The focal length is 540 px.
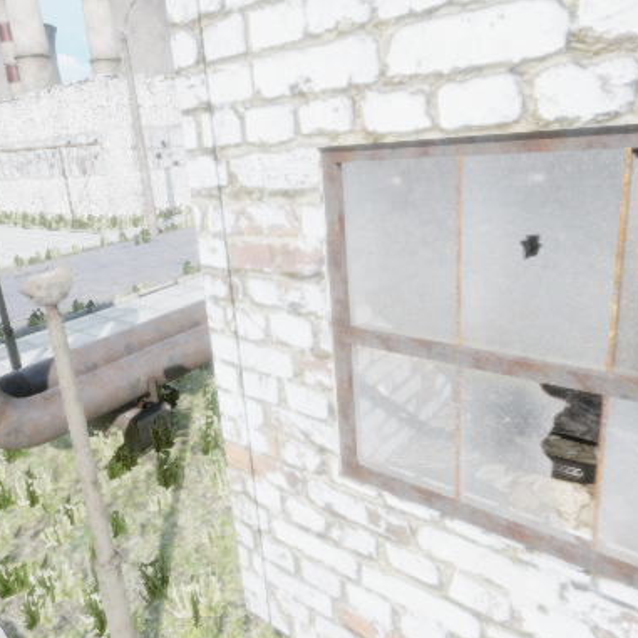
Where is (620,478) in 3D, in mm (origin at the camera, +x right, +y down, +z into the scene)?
(2427, 1280, 4682)

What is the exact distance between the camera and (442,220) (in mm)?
6420

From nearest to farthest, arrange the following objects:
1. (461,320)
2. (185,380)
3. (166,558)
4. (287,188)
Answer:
(287,188)
(166,558)
(461,320)
(185,380)

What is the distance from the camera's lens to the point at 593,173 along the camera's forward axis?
10.5m

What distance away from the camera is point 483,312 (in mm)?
8000

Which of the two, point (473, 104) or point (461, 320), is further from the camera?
point (461, 320)

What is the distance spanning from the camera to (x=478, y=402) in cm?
734

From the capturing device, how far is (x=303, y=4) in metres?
2.71

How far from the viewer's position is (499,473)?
5.11 metres

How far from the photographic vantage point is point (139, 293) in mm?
14569

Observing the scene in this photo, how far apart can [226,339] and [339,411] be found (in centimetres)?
99

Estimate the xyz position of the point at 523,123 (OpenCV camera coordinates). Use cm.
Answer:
(86, -84, 233)

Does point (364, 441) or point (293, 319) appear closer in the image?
point (293, 319)

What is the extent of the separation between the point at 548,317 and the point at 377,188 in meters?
5.88

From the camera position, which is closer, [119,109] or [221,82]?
[221,82]

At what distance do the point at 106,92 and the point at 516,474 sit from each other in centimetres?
2913

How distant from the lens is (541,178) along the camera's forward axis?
9.52 m

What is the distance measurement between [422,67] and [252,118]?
110cm

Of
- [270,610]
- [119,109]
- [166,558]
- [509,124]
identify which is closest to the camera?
[509,124]

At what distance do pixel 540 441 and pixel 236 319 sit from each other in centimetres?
336

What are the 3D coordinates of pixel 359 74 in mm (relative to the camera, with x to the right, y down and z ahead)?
(193, -1234, 2667)

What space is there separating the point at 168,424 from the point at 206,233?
14.0 ft

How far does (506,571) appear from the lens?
3107 millimetres
